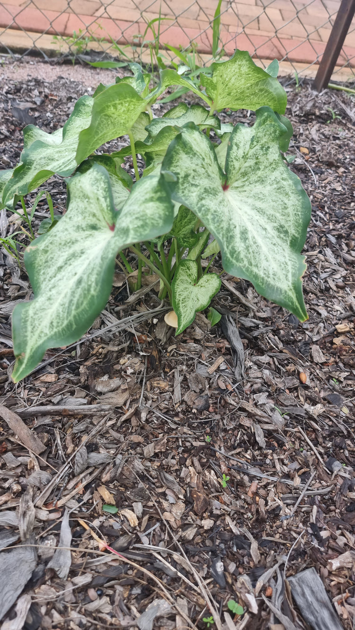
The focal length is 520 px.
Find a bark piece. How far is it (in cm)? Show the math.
Position in the image: (62, 550)
Edge pixels: (59, 577), (67, 511)
Size in the image = sqrt((67 - 59)^2 + (577 - 511)^2) = 66 px
Real size ≈ 5.9 cm
Depth = focal length * real size / size in the image = 520 * 5.9 / 66 = 46.5 cm
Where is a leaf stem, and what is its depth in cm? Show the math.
Position in the image: (152, 267)
Edge pixels: (131, 245), (171, 299)
Size in the image = sqrt((171 - 131)^2 + (299 - 245)^2) = 67 px
Real size ≈ 7.1 cm
Depth = focal length * real size / size in the image = 520 * 7.1 / 67 = 55.1 cm
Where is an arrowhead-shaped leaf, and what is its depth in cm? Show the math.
Position in the image: (83, 262)
Edge pixels: (13, 377), (147, 177)
Size in the image = sqrt((147 - 13)^2 + (377 - 177)^2) = 241 px
Real size ≈ 18.8 cm
Depth = focal length * real size / size in the image = 520 * 18.8 / 241 = 40.6 cm
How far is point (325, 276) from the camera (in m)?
0.753
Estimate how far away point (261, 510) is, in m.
0.516
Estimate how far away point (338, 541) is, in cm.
50.0
